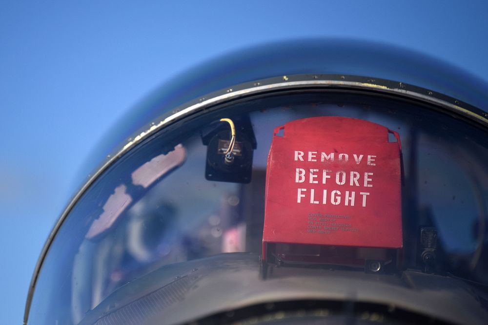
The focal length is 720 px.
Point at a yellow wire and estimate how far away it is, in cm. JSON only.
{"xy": [232, 133], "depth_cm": 105.7}
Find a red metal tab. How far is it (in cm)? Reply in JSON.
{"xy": [334, 185], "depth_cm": 99.5}
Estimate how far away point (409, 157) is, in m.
1.026
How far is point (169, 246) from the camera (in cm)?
102.7
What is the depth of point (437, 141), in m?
1.042
